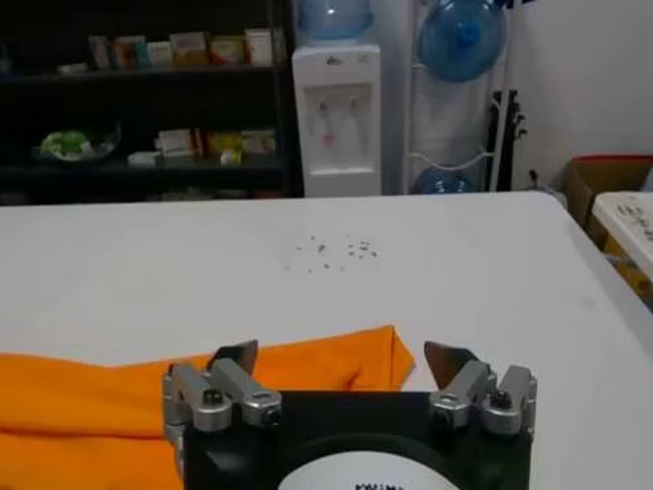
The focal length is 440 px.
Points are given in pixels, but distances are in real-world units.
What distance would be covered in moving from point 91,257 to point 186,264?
146 millimetres

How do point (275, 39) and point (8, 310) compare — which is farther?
point (275, 39)

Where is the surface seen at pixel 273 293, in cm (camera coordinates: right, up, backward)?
(-6.0, -5.5, -49.3)

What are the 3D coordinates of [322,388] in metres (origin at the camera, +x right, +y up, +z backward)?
(-0.004, -0.124, -0.376)

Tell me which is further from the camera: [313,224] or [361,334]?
[313,224]

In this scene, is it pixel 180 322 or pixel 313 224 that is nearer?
pixel 180 322

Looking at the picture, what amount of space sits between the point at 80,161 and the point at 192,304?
1722 mm

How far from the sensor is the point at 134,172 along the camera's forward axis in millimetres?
1854

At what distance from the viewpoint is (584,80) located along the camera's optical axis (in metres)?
1.80

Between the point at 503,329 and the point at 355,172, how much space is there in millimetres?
1308

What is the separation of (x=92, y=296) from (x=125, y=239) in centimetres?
13.2

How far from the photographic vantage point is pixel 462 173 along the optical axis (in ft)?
5.72

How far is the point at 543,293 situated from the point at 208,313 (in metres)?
0.36

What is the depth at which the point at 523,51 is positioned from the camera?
5.780 feet

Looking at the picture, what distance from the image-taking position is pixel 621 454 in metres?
0.31

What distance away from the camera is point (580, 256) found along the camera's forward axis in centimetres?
51.6

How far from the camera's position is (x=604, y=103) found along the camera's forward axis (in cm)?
183.0

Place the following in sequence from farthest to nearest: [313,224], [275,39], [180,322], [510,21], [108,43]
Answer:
[108,43] > [275,39] > [510,21] > [313,224] > [180,322]

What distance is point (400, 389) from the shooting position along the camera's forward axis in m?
0.37

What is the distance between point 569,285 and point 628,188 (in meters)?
1.80

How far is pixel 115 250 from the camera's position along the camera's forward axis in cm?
59.8

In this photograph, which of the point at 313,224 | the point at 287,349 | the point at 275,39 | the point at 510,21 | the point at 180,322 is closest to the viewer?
the point at 287,349

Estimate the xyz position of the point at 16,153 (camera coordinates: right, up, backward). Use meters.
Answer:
(-1.419, 0.416, -1.972)
